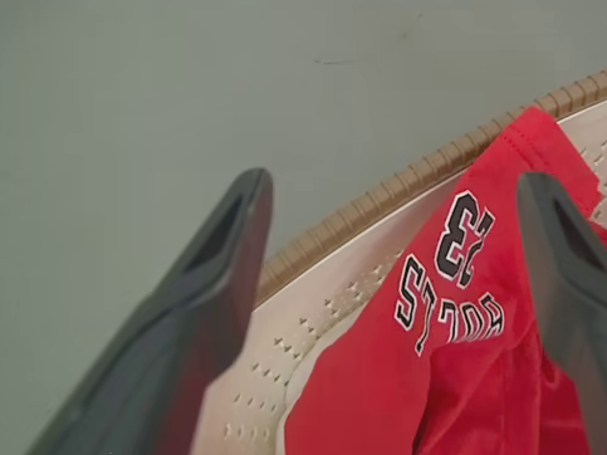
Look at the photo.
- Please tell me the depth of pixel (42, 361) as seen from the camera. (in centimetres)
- Approx. 39.4 cm
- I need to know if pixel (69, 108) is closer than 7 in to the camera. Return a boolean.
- False
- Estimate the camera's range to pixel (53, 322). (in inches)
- Approx. 15.8 in
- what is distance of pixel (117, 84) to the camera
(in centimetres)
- Approx. 45.0 cm
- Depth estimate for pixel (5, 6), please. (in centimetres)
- Approx. 48.5 cm
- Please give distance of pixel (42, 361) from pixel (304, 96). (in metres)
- Approx. 0.233 m
